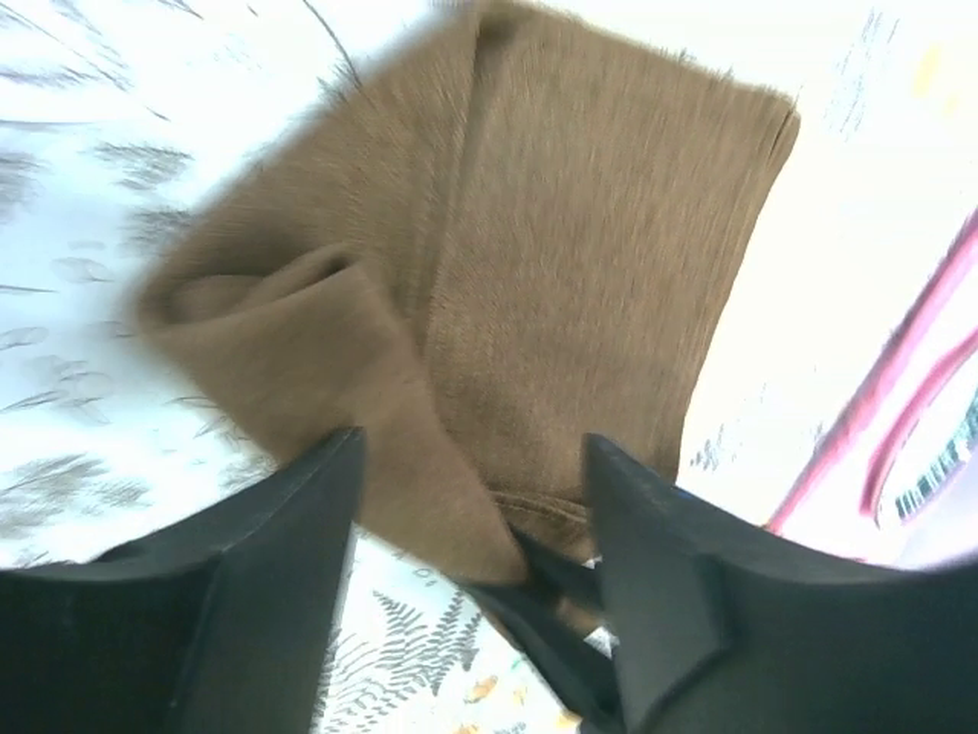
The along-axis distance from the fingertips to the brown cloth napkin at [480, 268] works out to 6.6 cm.
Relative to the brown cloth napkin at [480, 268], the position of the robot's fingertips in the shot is lower.
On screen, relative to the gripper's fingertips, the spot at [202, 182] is higher.
